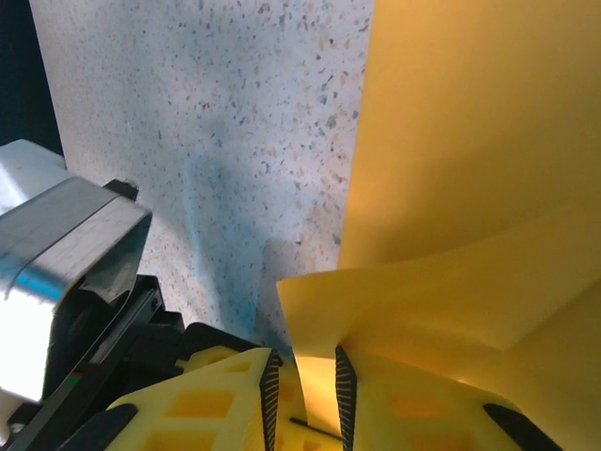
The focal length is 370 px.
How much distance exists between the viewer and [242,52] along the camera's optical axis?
13.0 cm

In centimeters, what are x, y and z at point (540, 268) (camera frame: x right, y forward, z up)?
(4.6, 7.0, -0.7)

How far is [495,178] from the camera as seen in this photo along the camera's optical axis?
7.1cm

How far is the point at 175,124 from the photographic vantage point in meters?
0.190

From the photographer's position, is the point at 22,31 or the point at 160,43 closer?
the point at 160,43

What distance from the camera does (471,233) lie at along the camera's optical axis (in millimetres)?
77

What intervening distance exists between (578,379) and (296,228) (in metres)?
0.086

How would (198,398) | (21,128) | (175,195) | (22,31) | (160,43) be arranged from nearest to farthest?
(198,398)
(160,43)
(175,195)
(22,31)
(21,128)

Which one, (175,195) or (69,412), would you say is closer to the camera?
(69,412)

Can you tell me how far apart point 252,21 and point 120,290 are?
99 mm

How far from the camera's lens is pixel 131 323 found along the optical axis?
139mm

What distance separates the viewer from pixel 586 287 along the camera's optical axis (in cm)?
6.5

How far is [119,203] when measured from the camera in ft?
0.318

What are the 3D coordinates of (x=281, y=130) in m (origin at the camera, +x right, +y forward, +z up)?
(-0.007, 0.123, 0.033)

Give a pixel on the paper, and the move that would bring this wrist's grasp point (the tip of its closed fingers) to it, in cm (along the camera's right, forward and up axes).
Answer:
(451, 282), offset (3.1, -1.3, 2.3)

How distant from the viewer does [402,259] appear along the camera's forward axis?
0.307 feet

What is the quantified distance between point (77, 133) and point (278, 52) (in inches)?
15.15

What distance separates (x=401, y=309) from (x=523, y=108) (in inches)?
1.91
